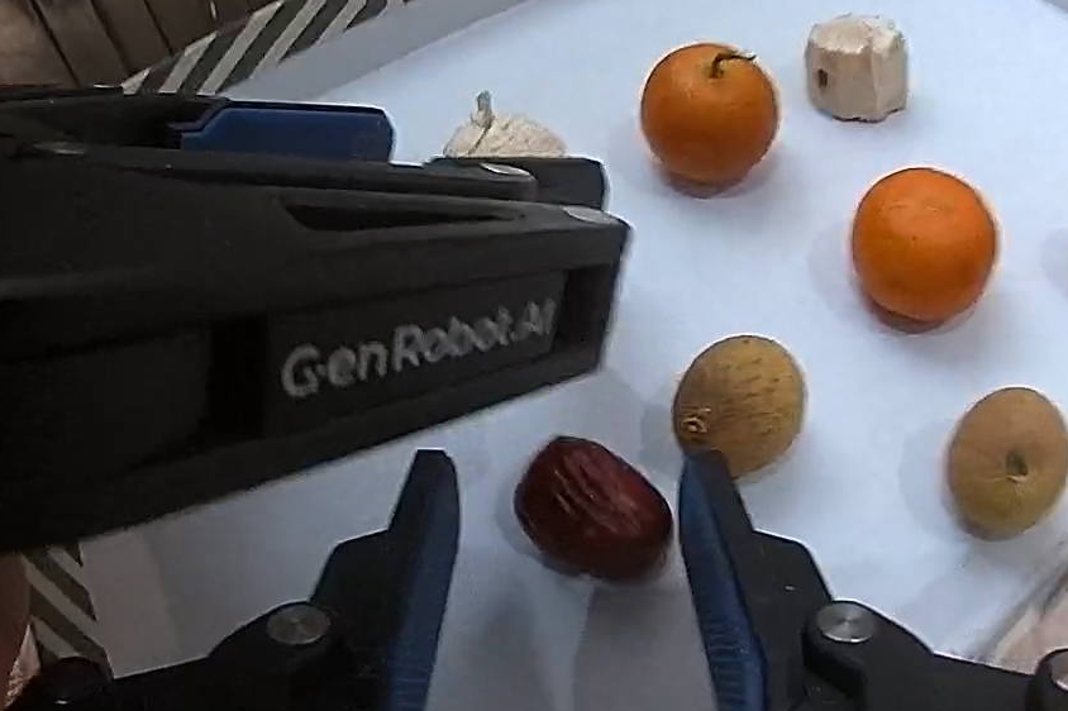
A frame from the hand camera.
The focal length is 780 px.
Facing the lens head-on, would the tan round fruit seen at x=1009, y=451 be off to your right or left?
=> Left
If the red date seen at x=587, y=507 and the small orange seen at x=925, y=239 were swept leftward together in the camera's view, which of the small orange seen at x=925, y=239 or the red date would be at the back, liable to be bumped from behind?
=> The small orange
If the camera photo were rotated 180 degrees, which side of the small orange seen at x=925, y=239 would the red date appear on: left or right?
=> Right
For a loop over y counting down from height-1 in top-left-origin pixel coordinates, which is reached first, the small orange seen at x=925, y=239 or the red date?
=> The red date
